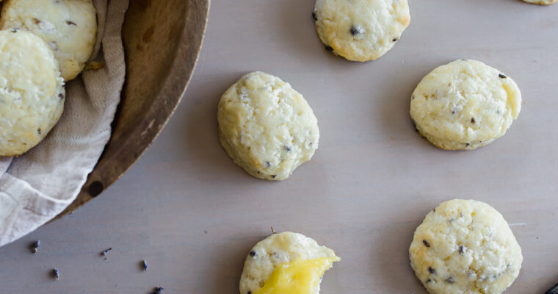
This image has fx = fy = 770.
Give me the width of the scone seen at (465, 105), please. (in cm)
Around 5.5cm across.
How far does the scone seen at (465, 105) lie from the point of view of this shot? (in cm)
It's about 37.9cm away.
